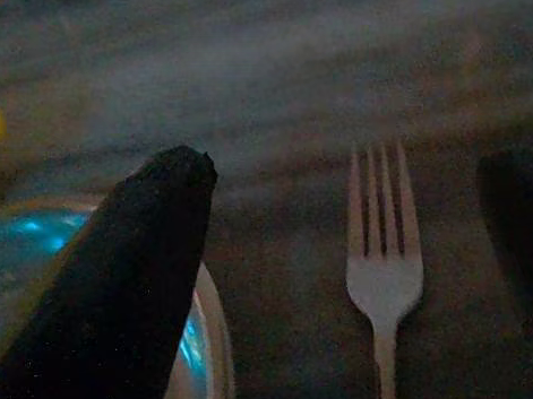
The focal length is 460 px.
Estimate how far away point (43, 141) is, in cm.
21.4
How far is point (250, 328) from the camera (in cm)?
12.5
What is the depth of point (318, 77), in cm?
20.9
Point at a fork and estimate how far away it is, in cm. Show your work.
Location: (384, 266)
Endpoints: (345, 280), (423, 280)
Apparent span = 423 - 345 = 78 px
Physical span ≈ 2.2 cm
Depth = focal length · physical span / apparent span = 460 · 2.2 / 78 = 13.0 cm
